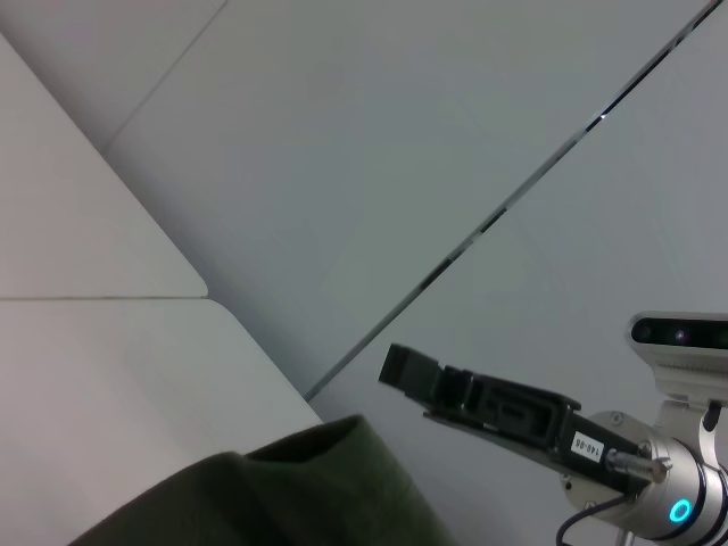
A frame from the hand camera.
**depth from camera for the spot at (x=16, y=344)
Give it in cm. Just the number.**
45.6

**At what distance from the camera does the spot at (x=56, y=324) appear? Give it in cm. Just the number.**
50.3

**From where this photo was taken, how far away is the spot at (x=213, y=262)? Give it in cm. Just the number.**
80.3

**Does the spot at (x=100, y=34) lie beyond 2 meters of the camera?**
No

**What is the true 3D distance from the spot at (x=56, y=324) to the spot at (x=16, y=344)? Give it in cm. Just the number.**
4.8

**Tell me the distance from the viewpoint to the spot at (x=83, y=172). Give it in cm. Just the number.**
74.4

